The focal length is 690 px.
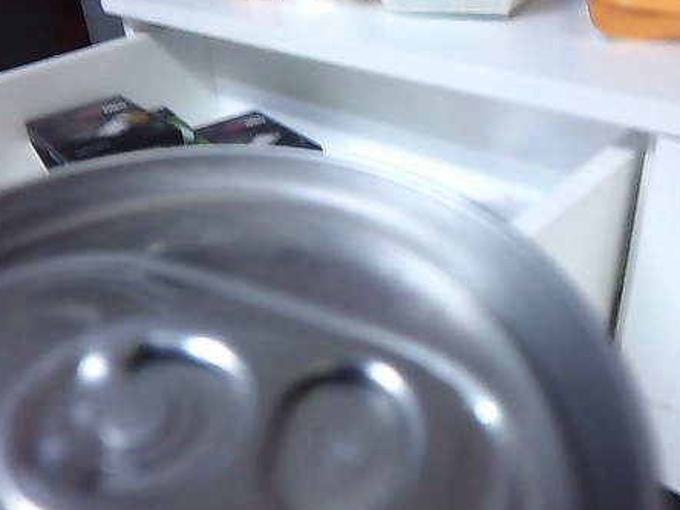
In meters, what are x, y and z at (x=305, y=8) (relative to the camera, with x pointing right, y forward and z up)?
(-0.032, 0.643, 0.227)

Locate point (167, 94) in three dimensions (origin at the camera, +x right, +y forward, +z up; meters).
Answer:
(-0.195, 0.793, 0.182)

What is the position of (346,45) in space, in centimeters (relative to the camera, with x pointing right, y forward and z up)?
(0.5, 54.3, 16.3)

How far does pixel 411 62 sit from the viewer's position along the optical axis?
0.505 meters

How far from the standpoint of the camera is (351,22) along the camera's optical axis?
59.0 centimetres

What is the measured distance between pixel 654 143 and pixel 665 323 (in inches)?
4.83

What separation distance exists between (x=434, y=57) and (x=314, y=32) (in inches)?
4.85

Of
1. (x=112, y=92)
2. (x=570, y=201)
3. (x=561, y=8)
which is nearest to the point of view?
(x=570, y=201)

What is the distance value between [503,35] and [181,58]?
405mm

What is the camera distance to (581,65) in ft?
1.498

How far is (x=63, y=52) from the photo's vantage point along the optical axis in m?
1.955

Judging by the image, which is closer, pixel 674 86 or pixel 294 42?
pixel 674 86

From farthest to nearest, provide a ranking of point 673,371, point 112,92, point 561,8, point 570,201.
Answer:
point 112,92, point 561,8, point 673,371, point 570,201

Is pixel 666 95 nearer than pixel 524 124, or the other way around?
pixel 666 95

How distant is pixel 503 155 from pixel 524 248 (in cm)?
17.6

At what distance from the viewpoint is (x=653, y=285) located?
0.445 meters

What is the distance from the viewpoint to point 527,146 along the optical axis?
516 millimetres

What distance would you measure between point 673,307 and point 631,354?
5.3 cm

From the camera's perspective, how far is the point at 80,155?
2.019 feet

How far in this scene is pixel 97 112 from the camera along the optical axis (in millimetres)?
701

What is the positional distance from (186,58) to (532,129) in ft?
1.445

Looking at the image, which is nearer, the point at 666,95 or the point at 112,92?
the point at 666,95

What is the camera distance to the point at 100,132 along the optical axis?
0.656 metres
